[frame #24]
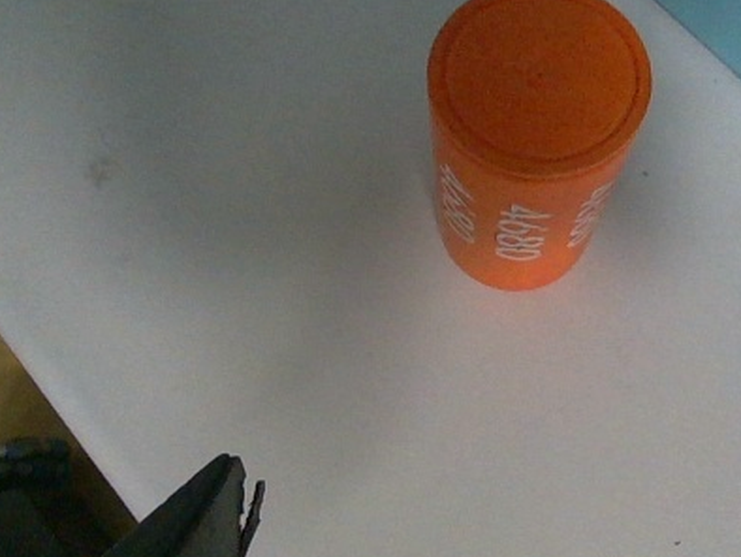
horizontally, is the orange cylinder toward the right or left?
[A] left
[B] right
B
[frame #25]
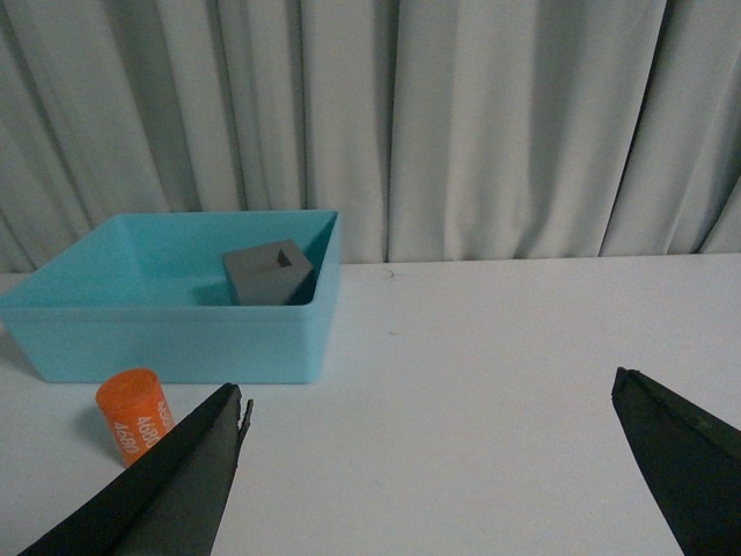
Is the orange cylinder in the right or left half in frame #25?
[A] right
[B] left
B
